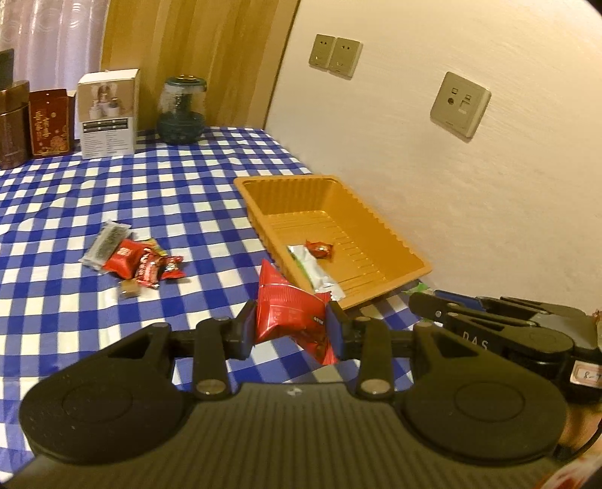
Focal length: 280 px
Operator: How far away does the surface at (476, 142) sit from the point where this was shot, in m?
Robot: 0.336 m
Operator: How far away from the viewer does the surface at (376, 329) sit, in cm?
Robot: 9.1 cm
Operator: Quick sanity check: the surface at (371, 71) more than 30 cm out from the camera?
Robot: yes
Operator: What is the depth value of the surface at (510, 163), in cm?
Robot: 29.5 cm
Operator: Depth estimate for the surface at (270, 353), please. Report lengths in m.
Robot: 0.291 m
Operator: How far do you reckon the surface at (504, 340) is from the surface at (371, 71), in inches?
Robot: 20.9 in
